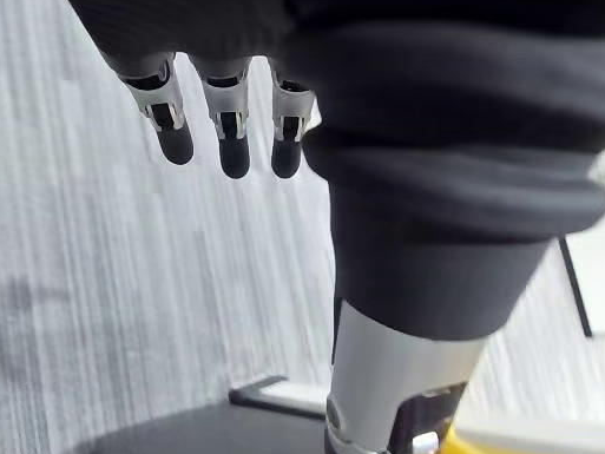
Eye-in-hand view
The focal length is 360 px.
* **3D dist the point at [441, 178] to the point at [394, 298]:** 2 cm
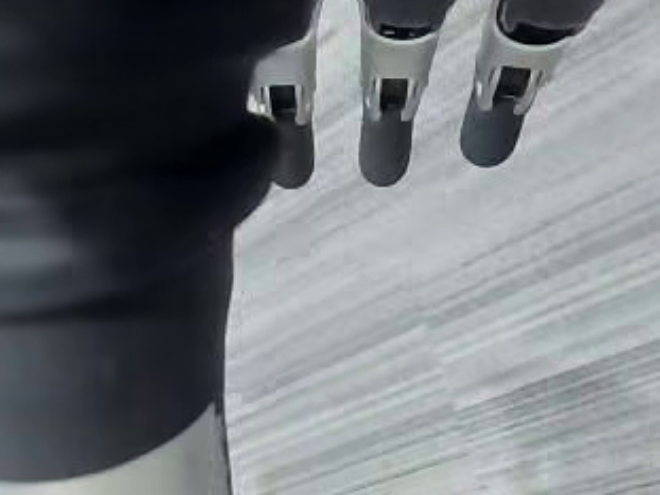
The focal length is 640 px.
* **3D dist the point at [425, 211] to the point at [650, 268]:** 24 cm
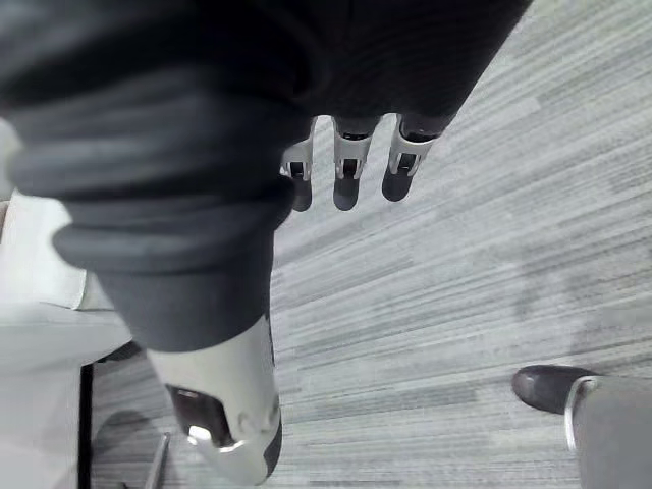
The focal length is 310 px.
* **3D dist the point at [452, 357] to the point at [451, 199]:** 29 cm
